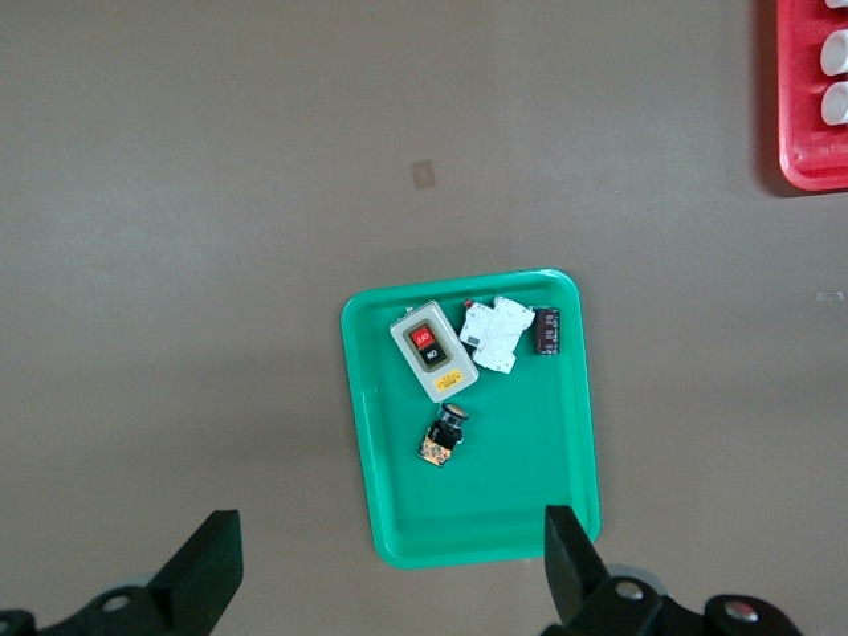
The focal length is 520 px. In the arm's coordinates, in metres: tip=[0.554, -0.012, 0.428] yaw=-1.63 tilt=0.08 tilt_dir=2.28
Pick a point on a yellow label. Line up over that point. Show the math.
Yellow label: pixel (452, 376)
Where the gripper would land: (439, 331)
Offset right in the picture ≈ 0.014 m
Offset up in the picture ≈ -0.049 m
Picture right, in the arm's axes = (cos(yaw), sin(yaw)) = (cos(-1.63), sin(-1.63)) = (-0.059, -0.998)
Picture up, in the arm's axes = (-sin(yaw), cos(yaw)) = (0.998, -0.059)
Move = offset right × picture right + offset up × picture up = 0.014 × (-0.059, -0.998) + (-0.049) × (0.998, -0.059) = (-0.050, -0.011) m
New position = tip + move = (0.554, -0.012) + (-0.050, -0.011) = (0.504, -0.023) m
Length of the move = √((-0.050)² + (-0.011)²) = 0.051 m
Lined up already (within 0.02 m)? 0.051 ≥ 0.02, so no
